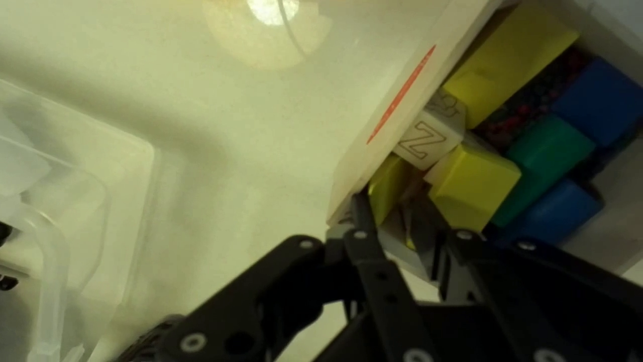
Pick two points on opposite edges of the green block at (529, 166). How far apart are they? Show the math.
Actual size ≈ 2.7 cm
Edges: (511, 146), (548, 188)
Size in the image = √((548 − 511)² + (188 − 146)²) = 56 px
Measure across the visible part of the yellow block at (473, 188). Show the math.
Actual size ≈ 3.2 cm
Edges: (445, 168), (498, 206)
Size in the image = √((498 − 445)² + (206 − 168)²) = 65 px
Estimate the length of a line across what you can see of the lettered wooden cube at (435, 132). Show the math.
Actual size ≈ 3.7 cm
Edges: (413, 164), (458, 101)
Size in the image = √((458 − 413)² + (164 − 101)²) = 77 px
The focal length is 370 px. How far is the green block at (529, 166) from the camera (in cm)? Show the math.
Depth = focal length × actual size / size in the image = 370 × 2.7 / 56 = 17.8 cm
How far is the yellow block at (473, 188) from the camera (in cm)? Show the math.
Depth = focal length × actual size / size in the image = 370 × 3.2 / 65 = 18.2 cm
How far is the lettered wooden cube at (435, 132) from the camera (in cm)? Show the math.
Depth = focal length × actual size / size in the image = 370 × 3.7 / 77 = 17.8 cm
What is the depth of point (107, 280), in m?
0.29
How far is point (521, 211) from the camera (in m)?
0.20
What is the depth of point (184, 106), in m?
0.22
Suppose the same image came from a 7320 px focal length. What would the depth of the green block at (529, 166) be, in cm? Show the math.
Depth = focal length × actual size / size in the image = 7320 × 2.7 / 56 = 352.9 cm
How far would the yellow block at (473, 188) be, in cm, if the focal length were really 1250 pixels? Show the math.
Depth = focal length × actual size / size in the image = 1250 × 3.2 / 65 = 61.5 cm
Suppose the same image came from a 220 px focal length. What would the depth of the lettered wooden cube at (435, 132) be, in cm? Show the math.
Depth = focal length × actual size / size in the image = 220 × 3.7 / 77 = 10.6 cm
